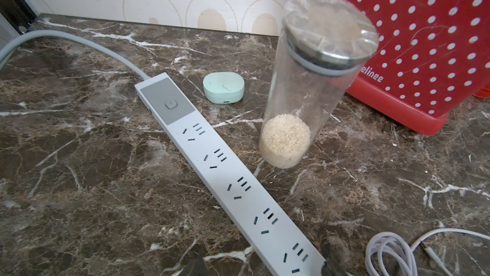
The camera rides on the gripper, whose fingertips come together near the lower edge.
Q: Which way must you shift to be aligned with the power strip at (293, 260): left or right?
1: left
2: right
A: 2
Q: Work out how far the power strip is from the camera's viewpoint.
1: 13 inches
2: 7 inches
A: 2
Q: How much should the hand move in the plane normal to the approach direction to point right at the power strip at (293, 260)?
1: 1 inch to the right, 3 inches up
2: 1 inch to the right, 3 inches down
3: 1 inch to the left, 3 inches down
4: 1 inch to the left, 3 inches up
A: 2
